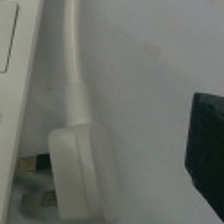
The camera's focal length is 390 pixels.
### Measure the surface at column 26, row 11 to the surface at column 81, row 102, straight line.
I get 0.043 m.

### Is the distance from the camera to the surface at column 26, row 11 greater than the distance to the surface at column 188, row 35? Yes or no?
no

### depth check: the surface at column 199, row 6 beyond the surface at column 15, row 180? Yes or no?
yes

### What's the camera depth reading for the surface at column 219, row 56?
Close to 0.193 m.

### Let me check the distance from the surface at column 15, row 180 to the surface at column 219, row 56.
Around 0.110 m, point to point.

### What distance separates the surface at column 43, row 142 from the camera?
Close to 0.169 m.

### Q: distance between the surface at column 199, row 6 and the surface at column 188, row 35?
Looks like 0.016 m.

